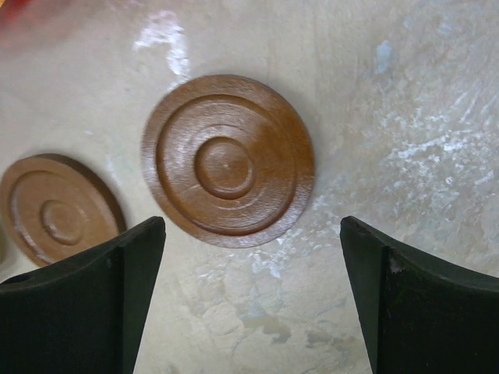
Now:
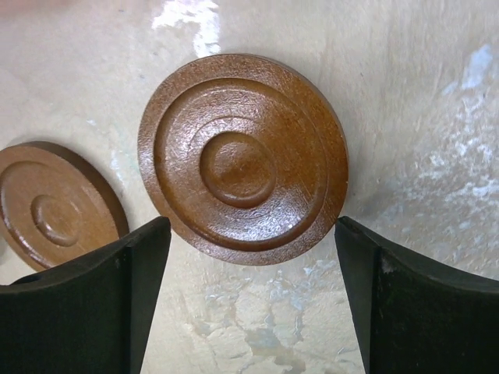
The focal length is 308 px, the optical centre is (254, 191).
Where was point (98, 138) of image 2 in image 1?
[95, 145]
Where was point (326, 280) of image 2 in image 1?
[296, 247]
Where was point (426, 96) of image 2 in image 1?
[350, 82]
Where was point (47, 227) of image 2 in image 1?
[54, 229]
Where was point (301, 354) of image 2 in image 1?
[285, 320]
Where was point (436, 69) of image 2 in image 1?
[353, 61]
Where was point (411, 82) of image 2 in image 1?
[336, 73]
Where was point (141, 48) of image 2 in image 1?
[126, 67]
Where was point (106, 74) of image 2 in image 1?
[98, 91]
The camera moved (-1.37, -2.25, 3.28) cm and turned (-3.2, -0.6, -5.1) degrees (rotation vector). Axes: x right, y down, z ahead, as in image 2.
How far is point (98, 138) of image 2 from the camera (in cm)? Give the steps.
Same point in image 1: (95, 145)
Lens distortion: small
Corrected for the turn = (95, 145) rotated by (3.2, 0.6, 5.1) degrees = (103, 114)
Parallax in y = 114 - 138 = -24 px
Pixels from centre = 114 - 191 = -77 px
Depth = (focal length * move down - pixels from centre * move ahead) / parallax = (308 * (-2.25) - (-77) * 3.28) / (-24) = (-693 - (-252.56)) / (-24) = -440.44 / (-24) = 18.4 cm
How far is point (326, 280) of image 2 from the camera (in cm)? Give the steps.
Same point in image 1: (296, 247)
Lens distortion: small
Corrected for the turn = (296, 247) rotated by (3.2, 0.6, 5.1) degrees = (295, 233)
Parallax in y = 233 - 280 = -47 px
Pixels from centre = 233 - 191 = 42 px
Depth = (focal length * move down - pixels from centre * move ahead) / parallax = (308 * (-2.25) - 42 * 3.28) / (-47) = (-693 - 137.76) / (-47) = -830.76 / (-47) = 17.7 cm
